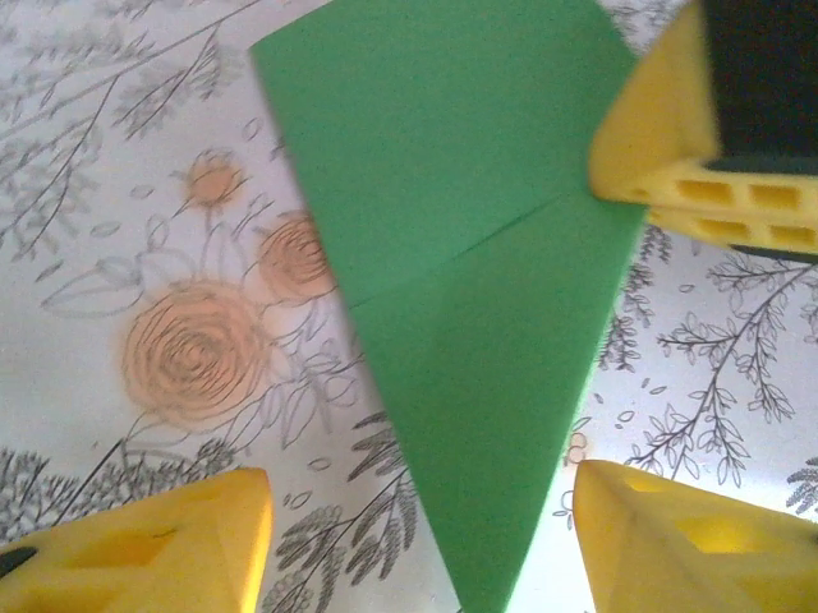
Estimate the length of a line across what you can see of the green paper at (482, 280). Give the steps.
True size ≈ 7.9 cm
Edge pixels: (358, 328), (641, 220)
Size in the image = √((641 - 358)² + (328 - 220)²) = 303 px
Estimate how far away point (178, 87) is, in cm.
16.4
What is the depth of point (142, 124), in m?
0.16
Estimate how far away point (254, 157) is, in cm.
16.0
